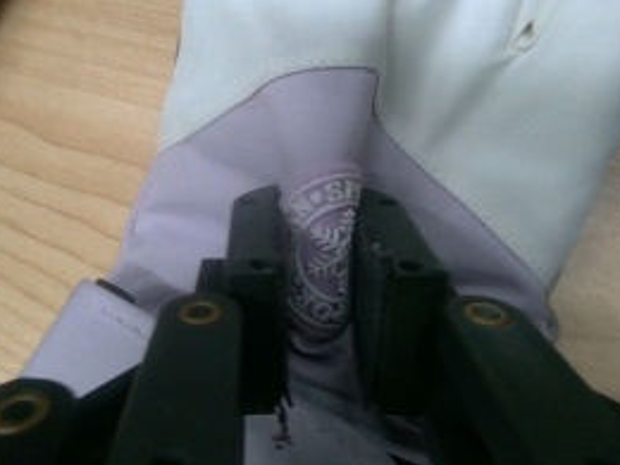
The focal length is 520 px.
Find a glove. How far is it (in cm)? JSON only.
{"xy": [416, 60], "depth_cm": 10.1}
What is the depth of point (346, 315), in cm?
9.4
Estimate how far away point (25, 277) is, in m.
0.147
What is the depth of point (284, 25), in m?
0.096
